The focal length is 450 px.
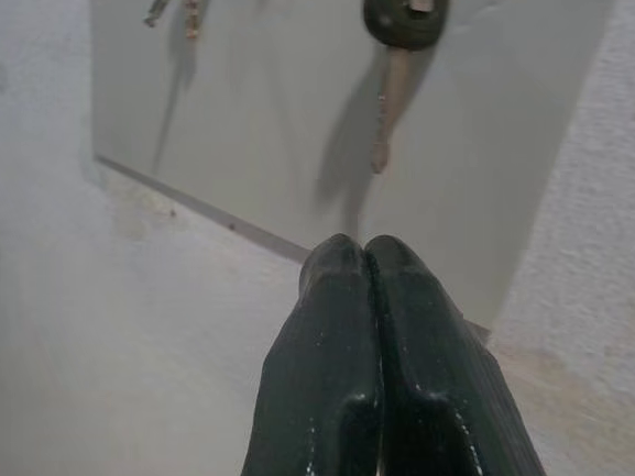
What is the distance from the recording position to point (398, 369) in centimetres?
6.1

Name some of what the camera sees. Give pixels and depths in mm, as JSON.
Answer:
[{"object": "black-headed key", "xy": [407, 1], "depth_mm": 150}]

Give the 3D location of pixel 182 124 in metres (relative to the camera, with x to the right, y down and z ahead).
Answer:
(-0.081, -0.068, 0.264)

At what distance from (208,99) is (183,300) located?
143 mm

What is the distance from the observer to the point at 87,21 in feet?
0.969

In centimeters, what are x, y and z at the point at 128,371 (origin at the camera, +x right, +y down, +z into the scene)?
(-16.4, 11.5, 38.9)

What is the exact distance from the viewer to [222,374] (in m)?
0.309

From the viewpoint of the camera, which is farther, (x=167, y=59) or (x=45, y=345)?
(x=45, y=345)

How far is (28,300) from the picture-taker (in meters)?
0.482

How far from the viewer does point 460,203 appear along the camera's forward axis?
0.179 metres

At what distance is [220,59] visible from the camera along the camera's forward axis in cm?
23.2

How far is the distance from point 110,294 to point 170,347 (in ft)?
0.254

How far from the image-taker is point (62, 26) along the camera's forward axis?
0.315m

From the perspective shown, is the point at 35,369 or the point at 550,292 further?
the point at 35,369

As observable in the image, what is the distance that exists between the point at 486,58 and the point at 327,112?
0.238ft

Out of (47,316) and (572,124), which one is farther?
(47,316)

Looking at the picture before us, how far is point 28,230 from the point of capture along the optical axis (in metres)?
0.437

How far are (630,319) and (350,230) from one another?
116mm
